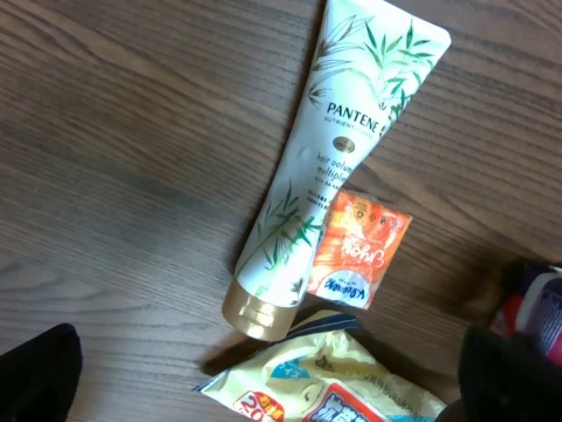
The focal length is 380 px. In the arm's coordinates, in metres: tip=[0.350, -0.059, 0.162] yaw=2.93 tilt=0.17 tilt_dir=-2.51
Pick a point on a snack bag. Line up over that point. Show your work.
Snack bag: pixel (368, 227)
Spot straight below the gripper: (233, 180)
Gap right in the picture ≈ 0.085 m
Gap up in the picture ≈ -0.026 m
Picture right, in the arm's axes = (cos(yaw), sin(yaw)) = (cos(2.93), sin(2.93)) = (-0.978, 0.210)
Picture up, in the arm's axes = (-sin(yaw), cos(yaw)) = (-0.210, -0.978)
Move = gap right × picture right + gap up × picture up = 0.085 × (-0.978, 0.210) + (-0.026) × (-0.210, -0.978) = (-0.078, 0.043) m
New position = tip + move = (0.350, -0.059) + (-0.078, 0.043) = (0.272, -0.016) m
Length of the move = √((-0.078)² + 0.043²) = 0.089 m
Lined up before the move (within 0.02 m)? 0.089 ≥ 0.02, so no
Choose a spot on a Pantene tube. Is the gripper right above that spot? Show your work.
Pantene tube: pixel (381, 47)
Spot straight below the gripper: (233, 180)
Gap right in the picture ≈ 0.081 m
Gap up in the picture ≈ 0.082 m
Picture right, in the arm's axes = (cos(yaw), sin(yaw)) = (cos(2.93), sin(2.93)) = (-0.978, 0.210)
Picture up, in the arm's axes = (-sin(yaw), cos(yaw)) = (-0.210, -0.978)
Move = gap right × picture right + gap up × picture up = 0.081 × (-0.978, 0.210) + 0.082 × (-0.210, -0.978) = (-0.096, -0.063) m
New position = tip + move = (0.350, -0.059) + (-0.096, -0.063) = (0.254, -0.122) m
Length of the move = √((-0.096)² + (-0.063)²) = 0.115 m
Lined up (within 0.02 m)? 0.115 ≥ 0.02, so no
